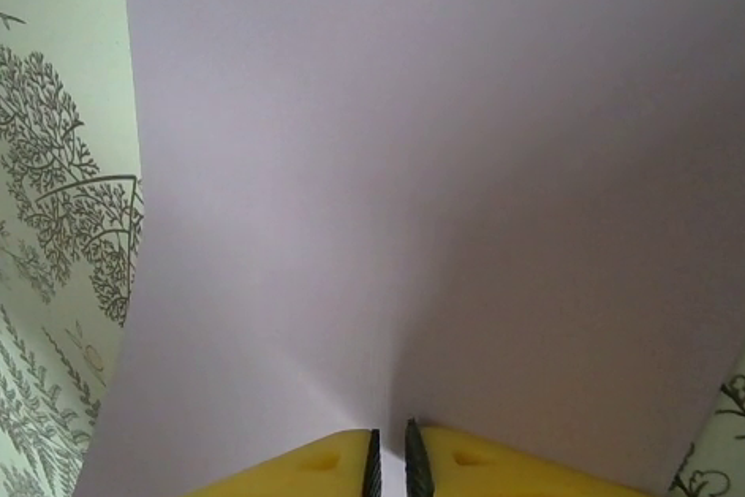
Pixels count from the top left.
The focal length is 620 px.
Give me the fingertip distance to the paper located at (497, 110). Give it in centimetres. Number only.
5.5
